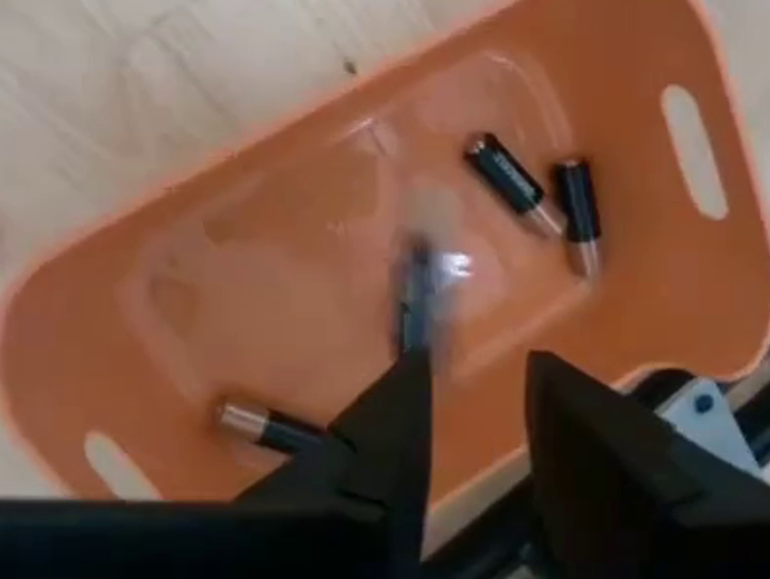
In this image, the orange tray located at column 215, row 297 sits on the gripper's left.
Ignoring sideways offset, the small dark battery located at column 571, row 171 is ahead of the fingertips along the gripper's pointing direction by 14.4 centimetres.
The approach depth from the fingertips to the orange tray is about 11.2 centimetres.
To aim the arm at the small dark battery located at column 571, row 171, jog it 4.7 centimetres to the right and 0.4 centimetres up.
